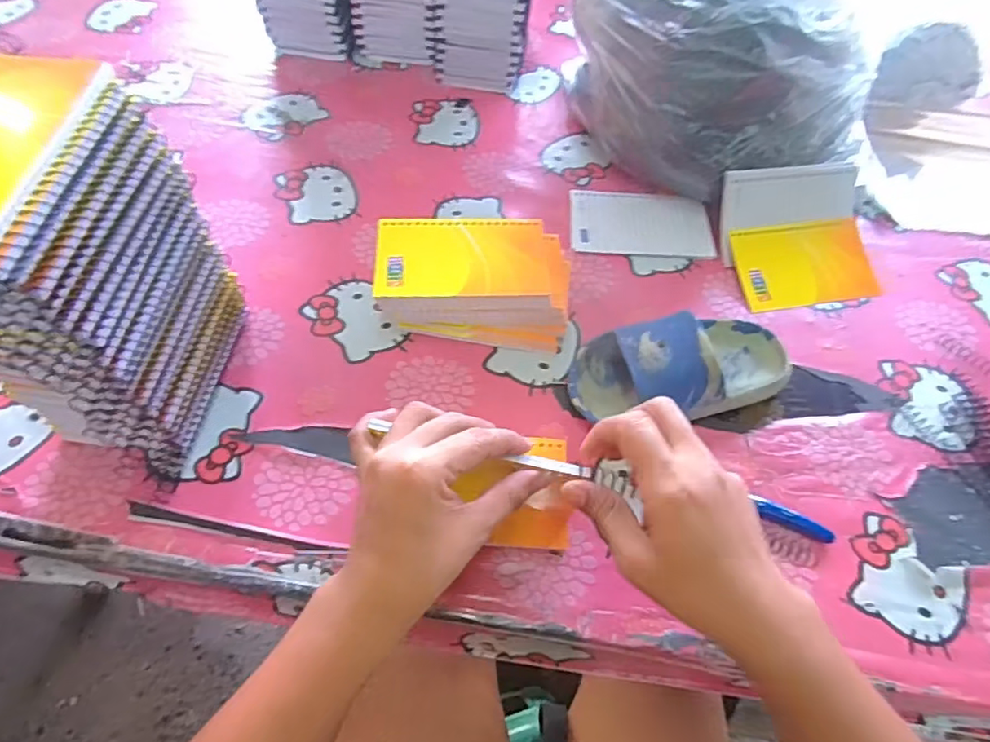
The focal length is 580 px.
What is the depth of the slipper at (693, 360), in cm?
44.0
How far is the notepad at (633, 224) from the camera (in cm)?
55.7
